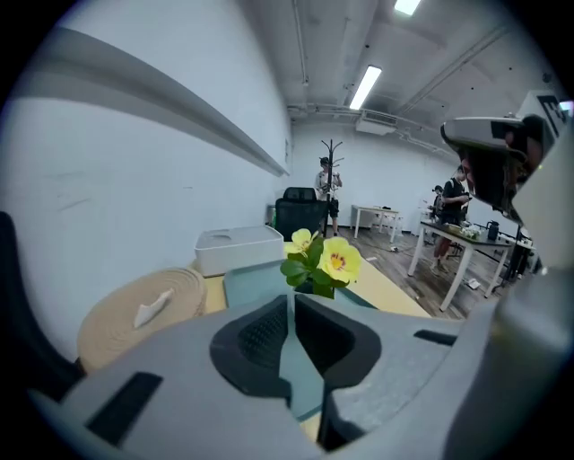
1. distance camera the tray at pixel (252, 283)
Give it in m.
0.30 m.
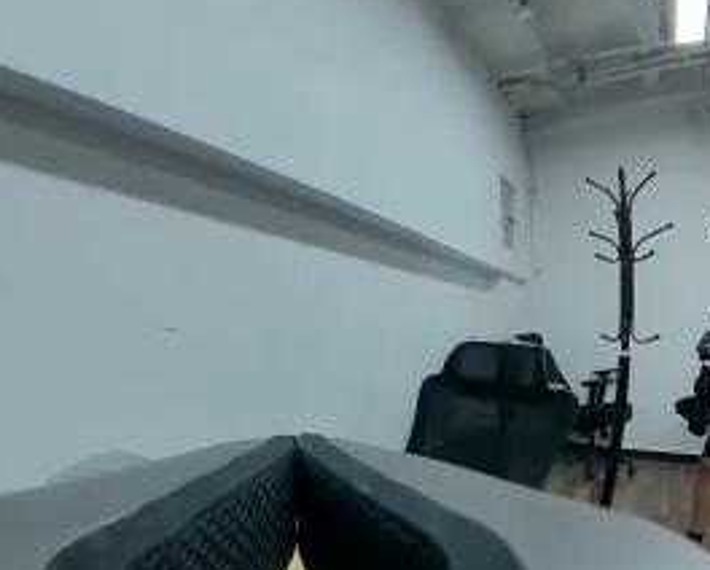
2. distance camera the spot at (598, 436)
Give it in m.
3.09 m.
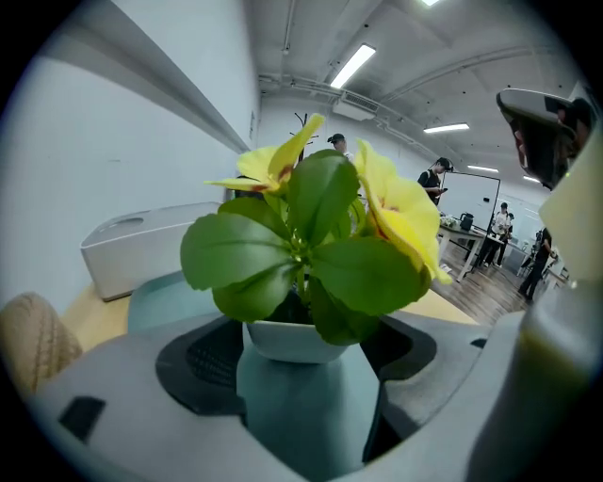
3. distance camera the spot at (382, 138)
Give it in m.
3.54 m.
